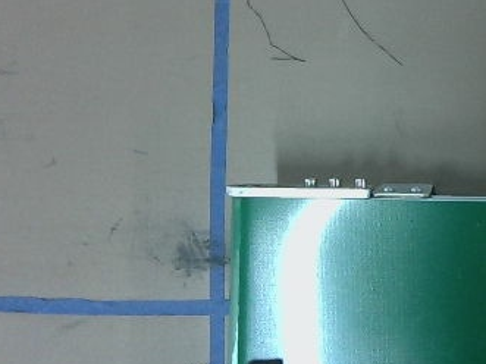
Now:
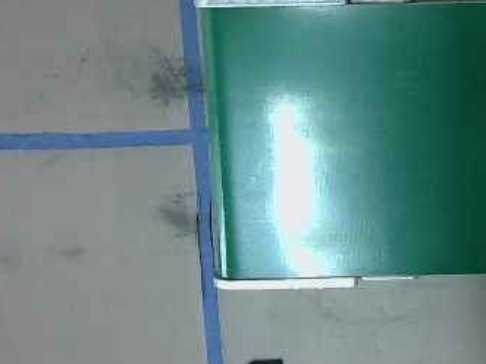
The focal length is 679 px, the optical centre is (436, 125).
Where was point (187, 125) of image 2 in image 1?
[206, 296]
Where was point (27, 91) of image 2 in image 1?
[56, 257]
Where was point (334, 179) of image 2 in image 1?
out of view
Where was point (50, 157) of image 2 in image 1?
[71, 323]
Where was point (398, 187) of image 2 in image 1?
out of view
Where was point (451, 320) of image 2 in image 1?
out of view
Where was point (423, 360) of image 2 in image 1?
out of view
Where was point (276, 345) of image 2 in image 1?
out of view
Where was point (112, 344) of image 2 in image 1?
out of view
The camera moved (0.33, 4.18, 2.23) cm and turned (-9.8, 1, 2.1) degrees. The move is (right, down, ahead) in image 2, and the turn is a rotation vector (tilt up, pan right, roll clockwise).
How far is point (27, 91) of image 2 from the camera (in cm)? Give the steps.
Match in image 1: (56, 257)
Lens distortion: small
Corrected for the turn = (56, 257) rotated by (9.8, -1, -2.1) degrees = (51, 154)
Shift in y = 154 - 91 = 63 px
Pixels from centre = 154 - 125 = 29 px
Depth = (focal length · move down - pixels from centre · move ahead) / shift = (679 · 4.18 - 29 · 2.23) / 63 = (2838.22 - 64.67) / 63 = 2773.55 / 63 = 44.0 cm
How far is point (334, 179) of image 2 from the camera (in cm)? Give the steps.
Match in image 1: out of view, so can't triangulate
Depth by eye ≈ 37.6 cm
